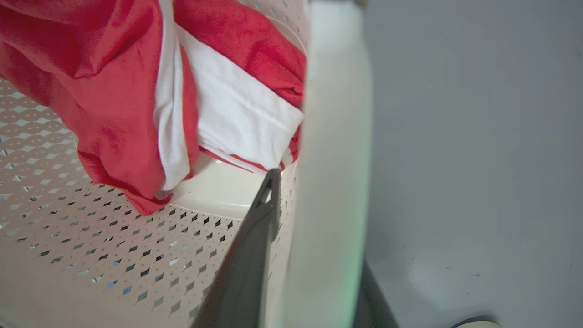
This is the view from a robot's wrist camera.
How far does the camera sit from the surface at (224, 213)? approx. 22.6 cm
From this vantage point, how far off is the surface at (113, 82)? approx. 15.3 cm
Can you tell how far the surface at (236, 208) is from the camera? approx. 22.6 cm
